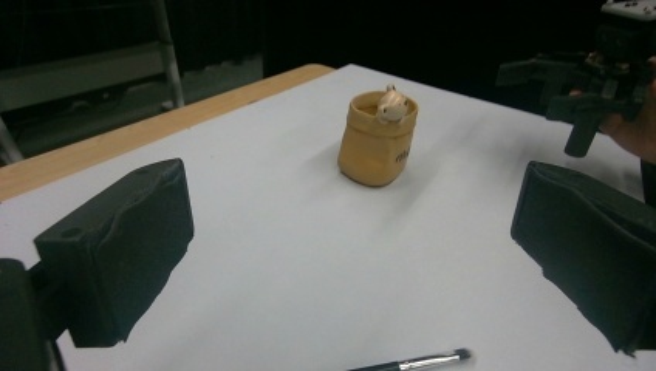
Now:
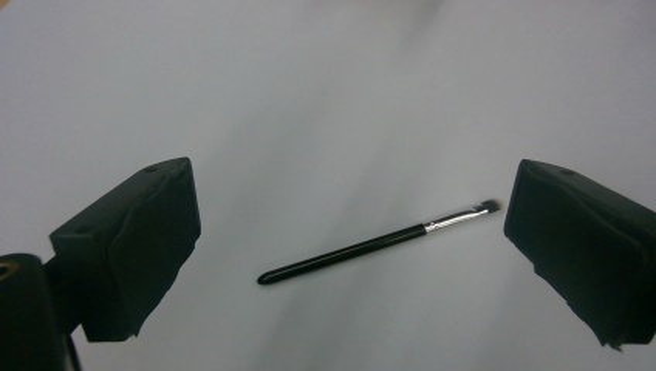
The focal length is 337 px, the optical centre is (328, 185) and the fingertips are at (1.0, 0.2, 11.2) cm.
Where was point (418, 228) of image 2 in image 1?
[394, 364]
